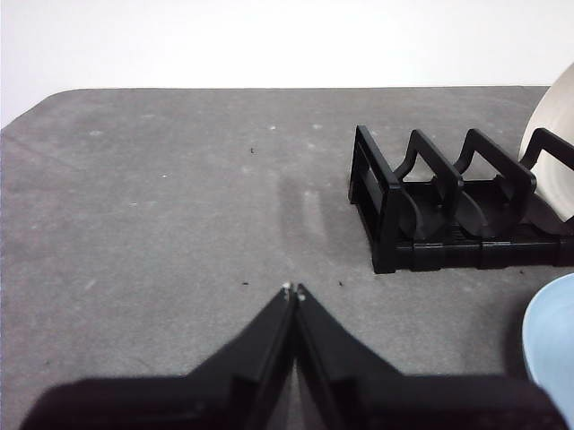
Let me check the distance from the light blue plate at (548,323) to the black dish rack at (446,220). 3.7 inches
